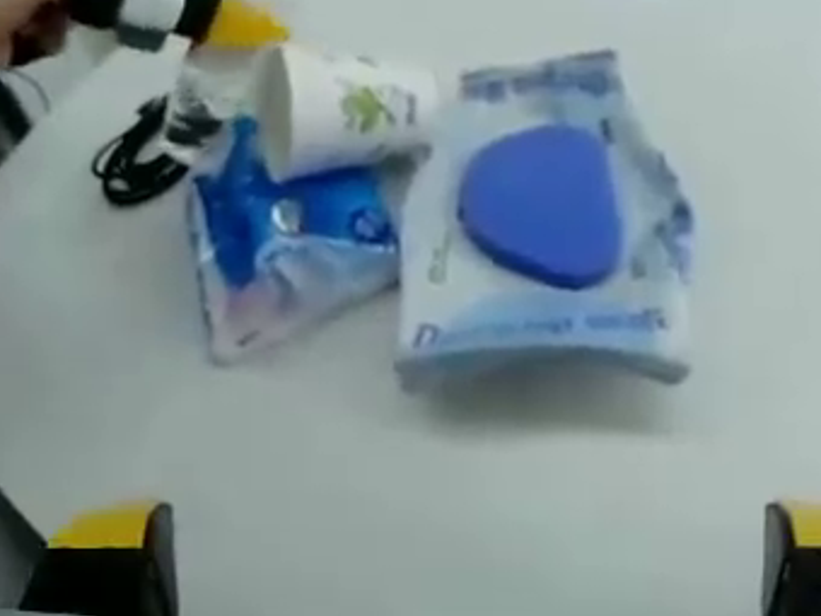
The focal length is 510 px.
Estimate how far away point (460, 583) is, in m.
0.154
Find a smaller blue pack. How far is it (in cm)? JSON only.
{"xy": [295, 250], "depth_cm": 20.1}
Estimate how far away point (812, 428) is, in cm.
16.4
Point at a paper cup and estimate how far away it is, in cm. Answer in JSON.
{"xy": [327, 109], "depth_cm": 21.9}
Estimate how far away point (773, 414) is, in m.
0.171
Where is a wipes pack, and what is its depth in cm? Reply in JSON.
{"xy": [546, 225], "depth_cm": 21.9}
